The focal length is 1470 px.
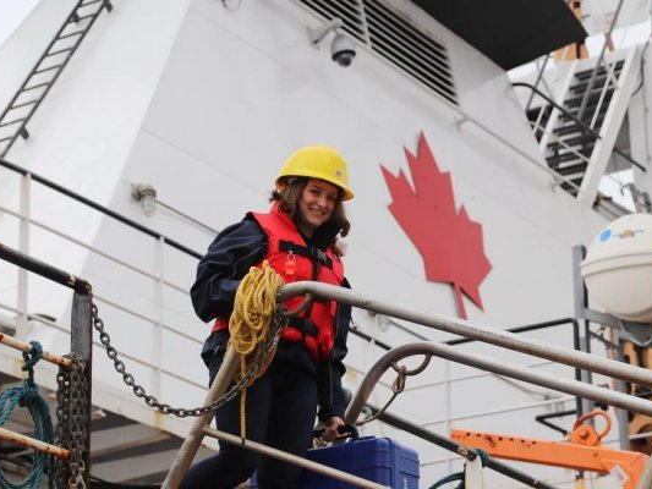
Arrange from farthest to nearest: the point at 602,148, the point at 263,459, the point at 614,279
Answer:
the point at 602,148 > the point at 614,279 > the point at 263,459

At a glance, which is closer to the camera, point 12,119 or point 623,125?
point 12,119

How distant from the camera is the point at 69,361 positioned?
166 inches

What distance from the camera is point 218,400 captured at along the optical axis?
438 centimetres

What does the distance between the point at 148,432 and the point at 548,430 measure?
4.39 m

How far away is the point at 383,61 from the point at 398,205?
1.26 meters

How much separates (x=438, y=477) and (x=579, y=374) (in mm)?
1446

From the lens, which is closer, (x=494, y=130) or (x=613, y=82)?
(x=494, y=130)

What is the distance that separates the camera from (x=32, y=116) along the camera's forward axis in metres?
8.61

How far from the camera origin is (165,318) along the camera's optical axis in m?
7.57

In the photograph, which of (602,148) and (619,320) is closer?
(619,320)

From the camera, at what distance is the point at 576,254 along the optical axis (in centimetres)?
922

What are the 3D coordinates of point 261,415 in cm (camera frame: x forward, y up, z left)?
(449, -52, 20)

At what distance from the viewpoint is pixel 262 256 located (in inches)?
184

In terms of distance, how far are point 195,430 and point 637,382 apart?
1.35 m

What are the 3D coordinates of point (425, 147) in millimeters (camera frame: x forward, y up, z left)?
(10740, 712, -725)

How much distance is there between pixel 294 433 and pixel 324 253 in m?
0.62

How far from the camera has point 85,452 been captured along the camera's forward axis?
416 cm

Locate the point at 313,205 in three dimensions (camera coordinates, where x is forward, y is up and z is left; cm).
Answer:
(478, 13, 4)

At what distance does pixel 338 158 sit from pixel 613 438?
6.00 meters

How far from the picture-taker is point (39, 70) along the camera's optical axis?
9.03 metres

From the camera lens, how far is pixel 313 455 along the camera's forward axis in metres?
4.69

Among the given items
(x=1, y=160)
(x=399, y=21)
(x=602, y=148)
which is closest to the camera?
(x=1, y=160)
